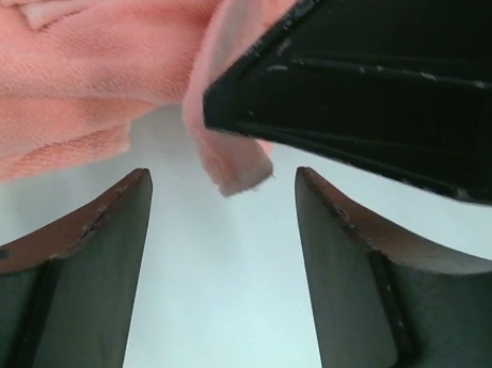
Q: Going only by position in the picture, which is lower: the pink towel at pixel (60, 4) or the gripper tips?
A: the gripper tips
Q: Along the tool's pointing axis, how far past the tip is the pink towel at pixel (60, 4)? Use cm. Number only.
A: 8.6
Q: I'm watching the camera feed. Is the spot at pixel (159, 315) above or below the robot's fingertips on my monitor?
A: below
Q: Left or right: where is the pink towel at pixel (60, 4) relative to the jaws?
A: left
